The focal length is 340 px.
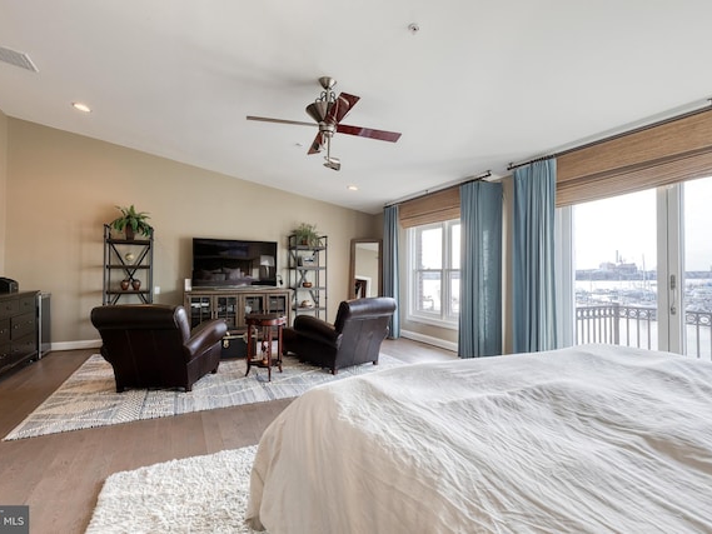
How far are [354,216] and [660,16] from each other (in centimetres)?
560

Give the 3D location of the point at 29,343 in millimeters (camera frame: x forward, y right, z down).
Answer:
(3956, -3938, 920)

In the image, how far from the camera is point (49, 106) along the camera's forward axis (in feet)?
13.3

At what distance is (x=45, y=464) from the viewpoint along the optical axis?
202cm

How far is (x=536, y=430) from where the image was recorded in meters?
1.01

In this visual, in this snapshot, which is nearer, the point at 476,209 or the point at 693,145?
the point at 693,145

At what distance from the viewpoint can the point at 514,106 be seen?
2905mm

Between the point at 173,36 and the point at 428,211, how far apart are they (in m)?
4.12

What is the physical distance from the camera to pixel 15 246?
14.9 ft

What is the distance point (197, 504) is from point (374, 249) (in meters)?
5.78

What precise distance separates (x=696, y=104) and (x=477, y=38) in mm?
1859

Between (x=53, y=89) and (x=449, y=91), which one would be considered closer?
(x=449, y=91)

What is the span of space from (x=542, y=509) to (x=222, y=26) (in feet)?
9.95

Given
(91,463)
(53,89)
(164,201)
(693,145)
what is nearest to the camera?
(91,463)

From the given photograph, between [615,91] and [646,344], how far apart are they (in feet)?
7.83

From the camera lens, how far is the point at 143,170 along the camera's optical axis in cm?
528

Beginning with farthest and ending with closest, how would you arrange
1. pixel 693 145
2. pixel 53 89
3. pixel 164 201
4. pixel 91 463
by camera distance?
pixel 164 201 → pixel 53 89 → pixel 693 145 → pixel 91 463

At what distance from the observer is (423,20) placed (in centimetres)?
210

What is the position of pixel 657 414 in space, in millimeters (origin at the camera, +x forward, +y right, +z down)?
(1119, 953, 468)

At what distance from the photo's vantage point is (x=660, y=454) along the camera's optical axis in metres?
0.90

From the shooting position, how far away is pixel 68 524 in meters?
1.55

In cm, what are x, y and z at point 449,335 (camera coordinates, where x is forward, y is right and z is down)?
(545, 147, 109)

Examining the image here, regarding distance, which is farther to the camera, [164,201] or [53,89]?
[164,201]
